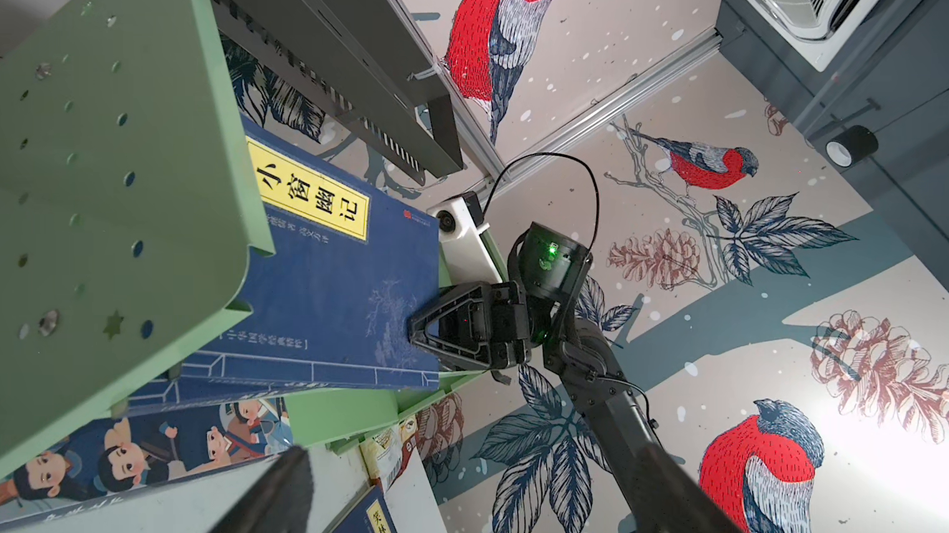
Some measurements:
What's the distance from my viewpoint to the cartoon book at (133, 458)? Use a full sentence. -> From the lens, the cartoon book at (133, 458) is about 26.4 cm away.
How far across, left or right, is the cartoon book at (133, 458) from the jaws? Use a full sentence. -> The side-to-side move that centers the gripper on the cartoon book at (133, 458) is 20.9 cm left.
